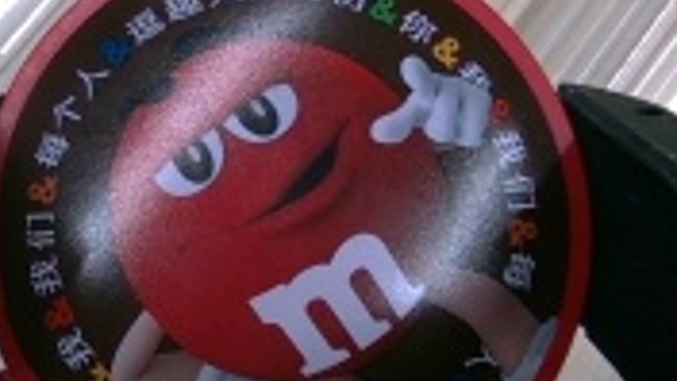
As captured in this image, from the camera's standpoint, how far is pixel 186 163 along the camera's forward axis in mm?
72

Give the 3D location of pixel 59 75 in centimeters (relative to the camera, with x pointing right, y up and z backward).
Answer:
(-2.6, 1.1, -7.4)

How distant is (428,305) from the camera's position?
0.075 metres

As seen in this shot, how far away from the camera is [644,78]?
19.9 cm

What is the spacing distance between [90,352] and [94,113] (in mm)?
21

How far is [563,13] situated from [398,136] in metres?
0.135

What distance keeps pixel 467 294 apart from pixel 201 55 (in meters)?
0.031

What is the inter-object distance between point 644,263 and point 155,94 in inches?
1.97

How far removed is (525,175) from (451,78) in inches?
0.42

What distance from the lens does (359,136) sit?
0.243 feet

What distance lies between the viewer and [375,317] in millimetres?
74

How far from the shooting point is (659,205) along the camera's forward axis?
8.4cm

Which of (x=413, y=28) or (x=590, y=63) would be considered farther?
(x=590, y=63)

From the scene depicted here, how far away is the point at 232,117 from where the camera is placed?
7.3 cm

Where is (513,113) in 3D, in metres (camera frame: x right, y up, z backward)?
(0.015, 0.007, -0.078)

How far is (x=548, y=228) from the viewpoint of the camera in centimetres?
7.8

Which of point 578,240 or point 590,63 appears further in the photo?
point 590,63

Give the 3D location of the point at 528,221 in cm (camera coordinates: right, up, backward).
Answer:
(1.7, -0.3, -7.8)

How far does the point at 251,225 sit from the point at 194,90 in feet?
0.043

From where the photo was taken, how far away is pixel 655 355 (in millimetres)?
86
